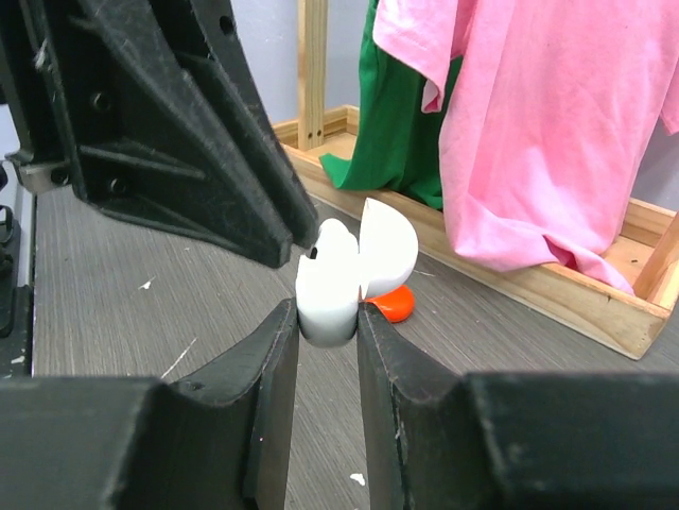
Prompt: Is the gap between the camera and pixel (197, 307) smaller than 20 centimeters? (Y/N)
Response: N

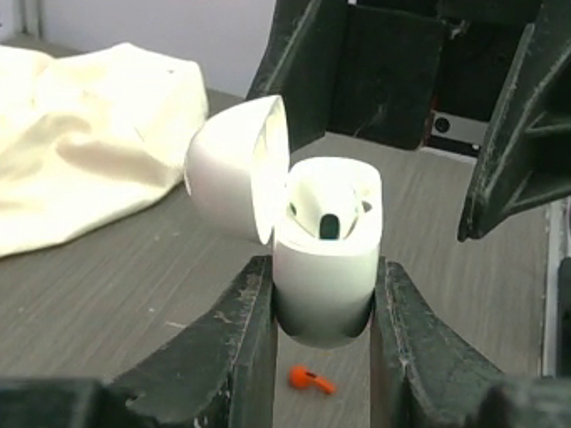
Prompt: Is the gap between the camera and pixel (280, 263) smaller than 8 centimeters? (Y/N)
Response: N

